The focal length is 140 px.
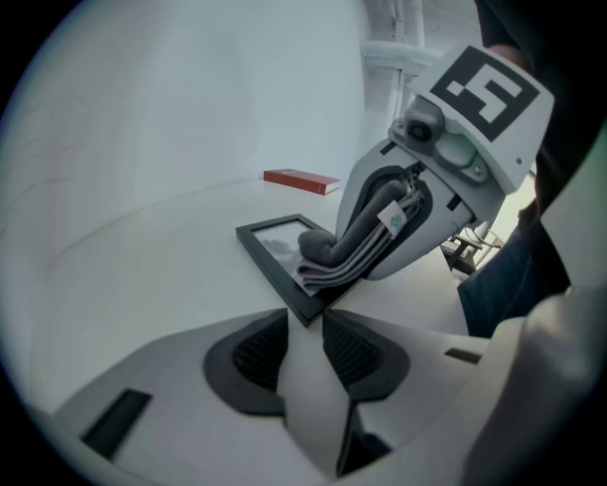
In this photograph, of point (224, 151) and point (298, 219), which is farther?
point (224, 151)

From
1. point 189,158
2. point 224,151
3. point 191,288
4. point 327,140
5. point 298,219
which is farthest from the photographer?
point 327,140

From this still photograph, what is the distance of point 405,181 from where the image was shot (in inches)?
3.85

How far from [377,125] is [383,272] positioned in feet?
5.698

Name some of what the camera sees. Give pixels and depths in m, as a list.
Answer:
- red booklet (302, 178): 0.444 m

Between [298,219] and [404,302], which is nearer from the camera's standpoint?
[404,302]

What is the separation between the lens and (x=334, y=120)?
76.2 cm

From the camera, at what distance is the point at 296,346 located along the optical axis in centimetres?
9.3

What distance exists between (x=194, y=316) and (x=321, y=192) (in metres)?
0.420

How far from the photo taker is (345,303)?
130 millimetres

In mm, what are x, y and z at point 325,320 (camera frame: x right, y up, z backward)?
(17, -63, -106)

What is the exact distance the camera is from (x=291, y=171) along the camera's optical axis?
0.550 m

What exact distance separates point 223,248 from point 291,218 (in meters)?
0.115

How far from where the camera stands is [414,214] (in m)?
0.090

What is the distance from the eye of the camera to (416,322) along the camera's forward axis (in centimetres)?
11.4

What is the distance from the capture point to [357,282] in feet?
0.473

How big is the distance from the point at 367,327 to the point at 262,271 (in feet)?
0.371

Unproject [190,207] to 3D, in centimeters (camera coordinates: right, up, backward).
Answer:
(-24.6, 7.5, -25.5)
